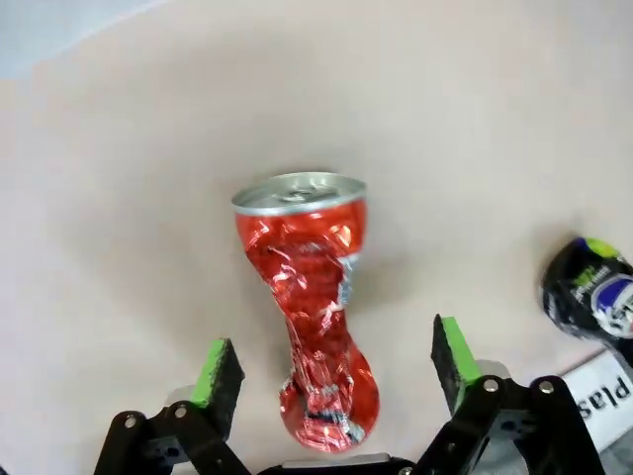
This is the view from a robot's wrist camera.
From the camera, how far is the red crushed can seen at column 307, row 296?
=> 124 mm.
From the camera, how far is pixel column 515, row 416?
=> 82 mm.
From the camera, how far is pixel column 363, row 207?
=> 123 mm.
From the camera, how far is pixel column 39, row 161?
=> 134 mm.
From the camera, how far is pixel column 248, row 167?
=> 152 mm.
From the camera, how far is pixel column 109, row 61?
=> 126 mm.
